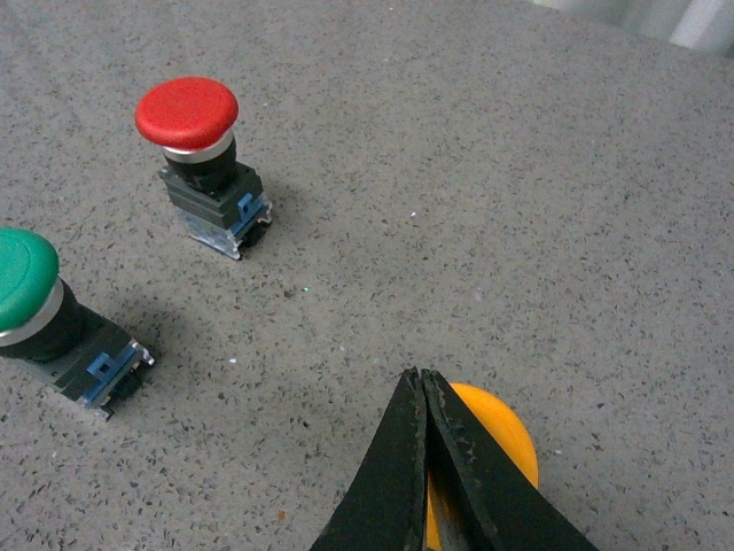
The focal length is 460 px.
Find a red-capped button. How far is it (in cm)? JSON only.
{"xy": [185, 114], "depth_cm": 16.9}
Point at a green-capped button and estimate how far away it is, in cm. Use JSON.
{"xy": [29, 258], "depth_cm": 13.2}
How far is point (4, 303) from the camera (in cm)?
12.4
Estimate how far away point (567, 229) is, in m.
0.246
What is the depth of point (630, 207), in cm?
25.6
